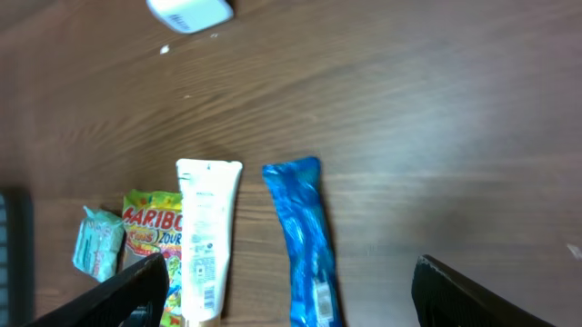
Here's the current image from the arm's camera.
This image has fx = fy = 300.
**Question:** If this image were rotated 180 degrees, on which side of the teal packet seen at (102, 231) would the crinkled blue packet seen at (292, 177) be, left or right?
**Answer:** left

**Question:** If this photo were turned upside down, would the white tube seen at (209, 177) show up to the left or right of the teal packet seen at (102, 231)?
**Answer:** left

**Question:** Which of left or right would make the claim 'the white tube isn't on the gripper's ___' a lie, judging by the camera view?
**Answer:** left

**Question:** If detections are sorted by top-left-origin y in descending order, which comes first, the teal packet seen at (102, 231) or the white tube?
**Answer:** the teal packet

